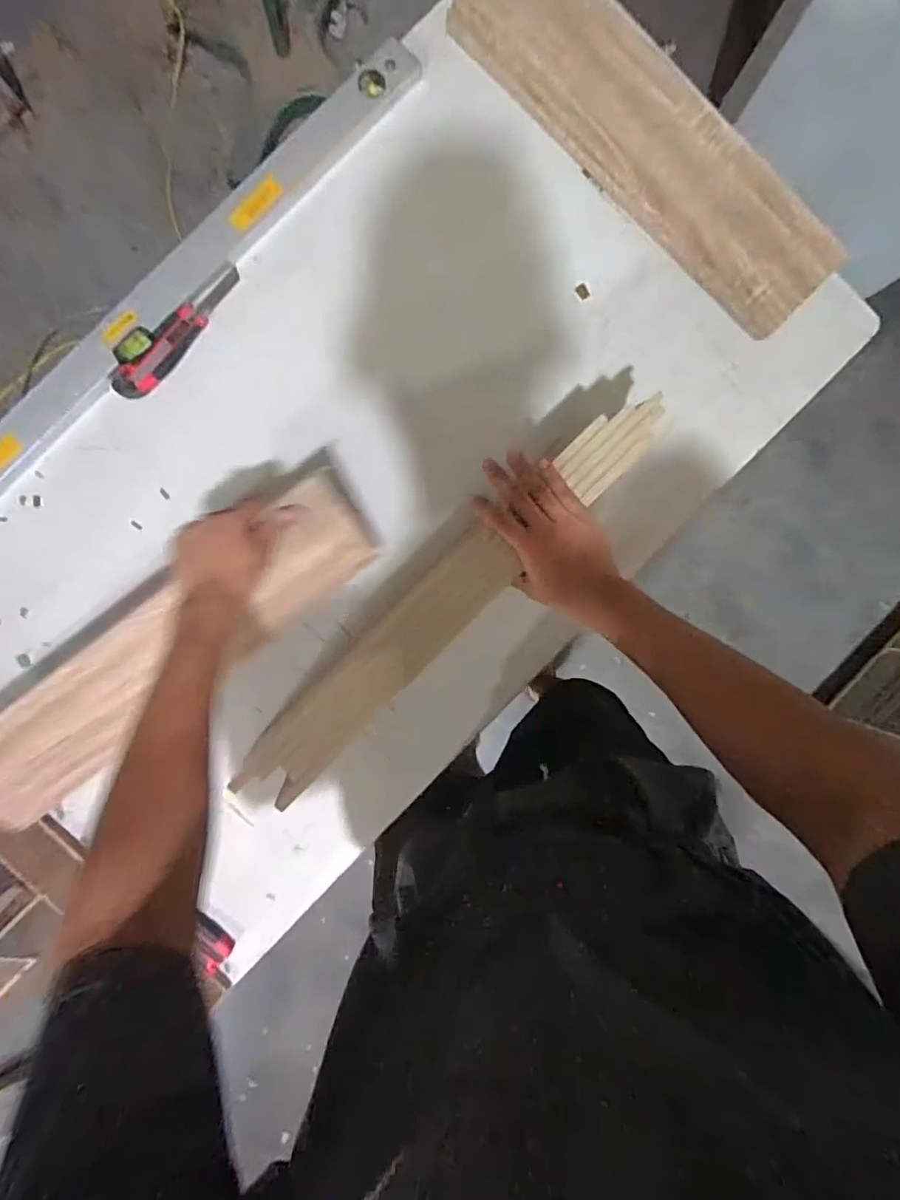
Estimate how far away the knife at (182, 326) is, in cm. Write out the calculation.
Edges: (112, 389), (235, 267)
Actual size across the view ≈ 21.6 cm
Size in the image = sqrt((235 - 112)^2 + (389 - 267)^2) = 173 px
Focal length ≈ 570 px
Distance from the camera = focal length * actual size / size in the image = 570 * 21.6 / 173 = 71.2 cm
